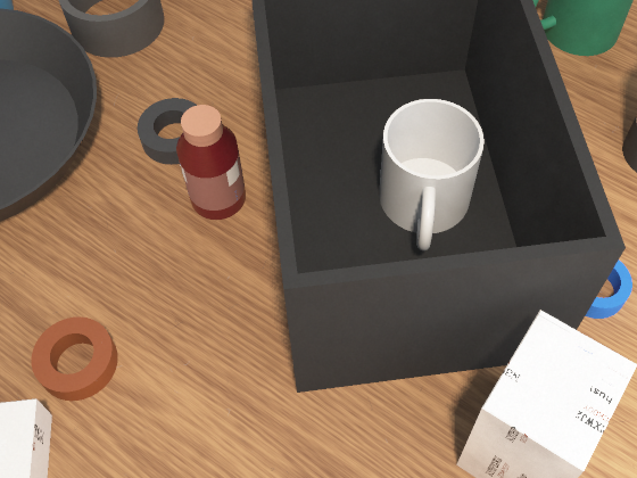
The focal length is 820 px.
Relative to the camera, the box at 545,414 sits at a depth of 472mm.
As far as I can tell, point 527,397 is 478mm from the camera.
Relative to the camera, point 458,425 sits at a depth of 596mm.
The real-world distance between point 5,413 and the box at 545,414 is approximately 359mm.
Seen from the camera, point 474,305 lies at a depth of 516mm.
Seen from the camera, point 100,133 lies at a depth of 737mm.
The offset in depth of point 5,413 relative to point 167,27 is -232mm.
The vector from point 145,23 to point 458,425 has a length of 463mm.
